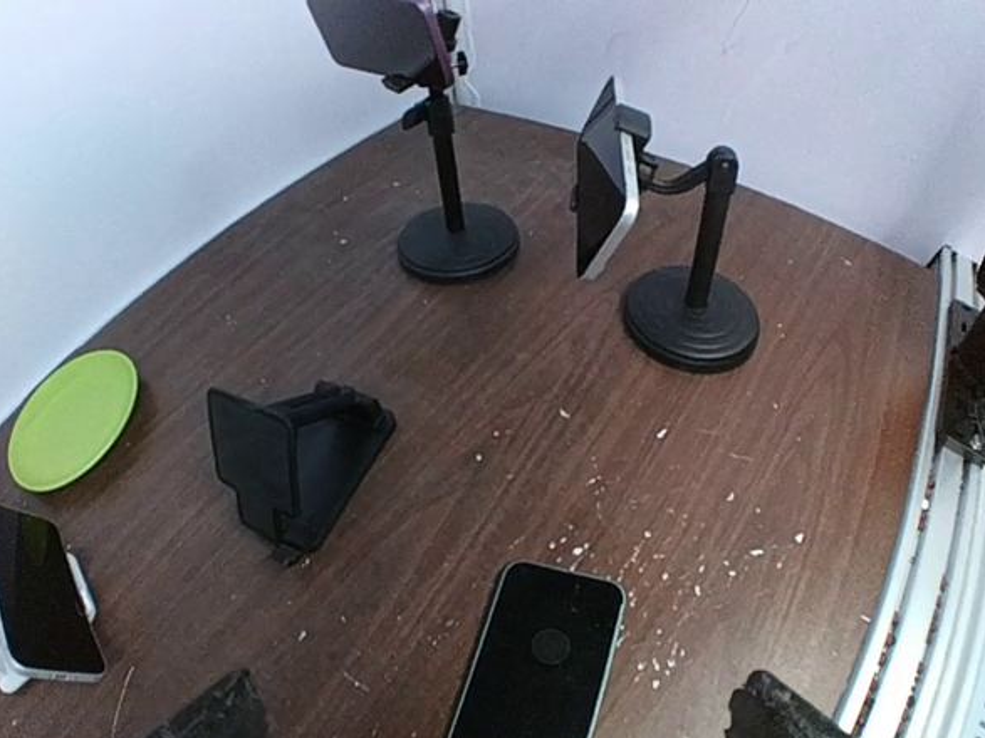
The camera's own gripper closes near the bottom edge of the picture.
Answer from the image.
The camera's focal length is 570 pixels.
the black round-base phone stand at <692, 319> horizontal side vs hand = Right.
depth reading for the black round-base phone stand at <692, 319> = 410 millimetres.
